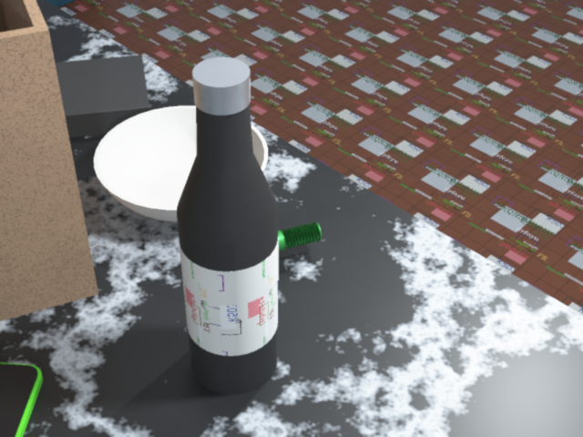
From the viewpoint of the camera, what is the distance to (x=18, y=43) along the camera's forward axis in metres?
0.501

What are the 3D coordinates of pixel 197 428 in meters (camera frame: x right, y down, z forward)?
(-0.061, 0.135, 0.558)

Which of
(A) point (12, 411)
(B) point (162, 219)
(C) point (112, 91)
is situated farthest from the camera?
(C) point (112, 91)

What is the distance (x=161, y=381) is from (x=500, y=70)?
2169 mm

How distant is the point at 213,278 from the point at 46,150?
0.143 m

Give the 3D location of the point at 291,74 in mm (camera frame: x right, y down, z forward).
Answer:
(-1, -422, 2530)

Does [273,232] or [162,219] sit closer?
[273,232]

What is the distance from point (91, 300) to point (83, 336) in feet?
0.114

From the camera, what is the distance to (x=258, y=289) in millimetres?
522

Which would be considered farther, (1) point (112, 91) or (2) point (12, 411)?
(1) point (112, 91)

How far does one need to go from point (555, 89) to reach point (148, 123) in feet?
6.436

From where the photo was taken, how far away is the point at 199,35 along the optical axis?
269.8 centimetres

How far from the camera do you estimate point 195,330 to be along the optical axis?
1.810 ft

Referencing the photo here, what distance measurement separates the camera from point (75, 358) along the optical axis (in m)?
0.601

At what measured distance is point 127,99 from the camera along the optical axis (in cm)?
80.1

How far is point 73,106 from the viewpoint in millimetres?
791

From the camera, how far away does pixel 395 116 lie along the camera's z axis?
7.775 feet

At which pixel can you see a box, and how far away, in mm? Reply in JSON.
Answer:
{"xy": [101, 93], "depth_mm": 808}
